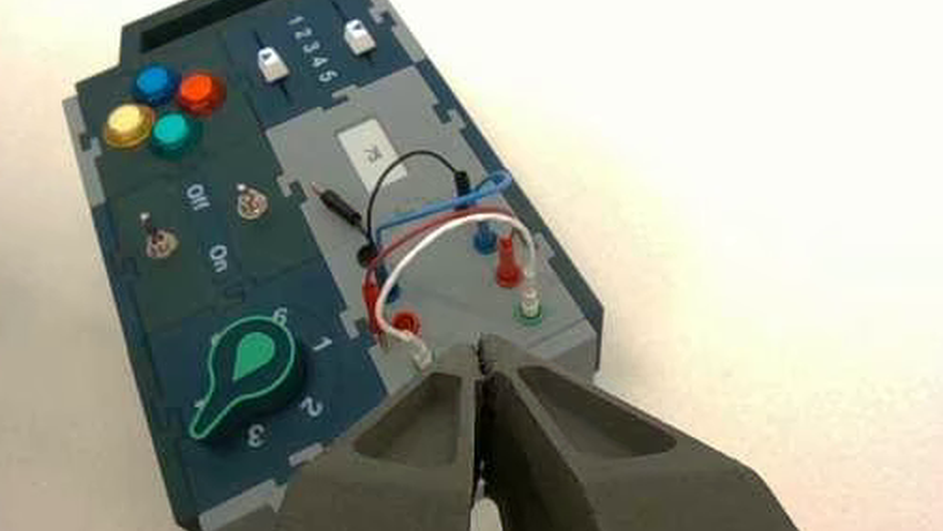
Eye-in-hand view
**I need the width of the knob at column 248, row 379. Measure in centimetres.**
about 5 centimeters

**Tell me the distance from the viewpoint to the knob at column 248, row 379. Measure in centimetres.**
about 36 centimeters

